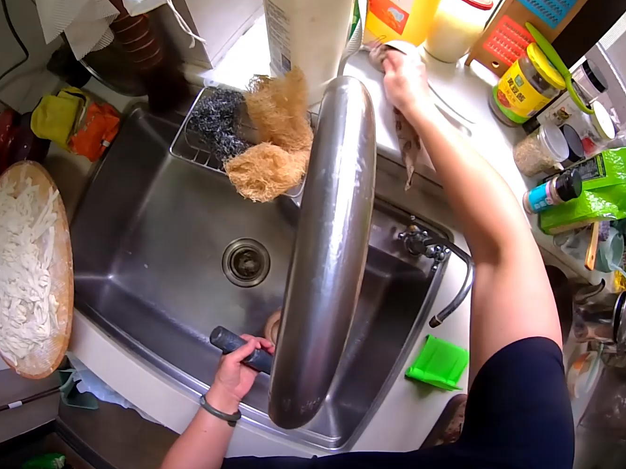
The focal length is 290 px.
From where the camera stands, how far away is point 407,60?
0.33m

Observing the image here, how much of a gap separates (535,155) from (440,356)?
0.35 m

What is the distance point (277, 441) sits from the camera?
0.40 meters

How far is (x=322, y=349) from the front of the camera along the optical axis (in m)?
0.09

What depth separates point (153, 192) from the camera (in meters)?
0.65

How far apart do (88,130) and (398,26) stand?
1.919ft

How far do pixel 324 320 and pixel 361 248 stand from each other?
26 millimetres

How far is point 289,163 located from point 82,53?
29.0 cm

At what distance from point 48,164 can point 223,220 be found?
0.45 metres

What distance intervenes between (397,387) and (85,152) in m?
0.71

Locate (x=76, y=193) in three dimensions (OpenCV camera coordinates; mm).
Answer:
(-473, -77, 432)

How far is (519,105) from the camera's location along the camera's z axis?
13.35 inches

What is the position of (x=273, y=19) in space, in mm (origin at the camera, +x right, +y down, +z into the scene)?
(-38, -228, 244)

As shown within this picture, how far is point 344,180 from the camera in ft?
0.30

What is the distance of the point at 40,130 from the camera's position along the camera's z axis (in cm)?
38.5

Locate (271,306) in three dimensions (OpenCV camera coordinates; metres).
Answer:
(-0.094, 0.165, 0.643)

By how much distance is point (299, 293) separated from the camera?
0.09m

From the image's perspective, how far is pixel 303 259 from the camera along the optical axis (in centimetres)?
8.9
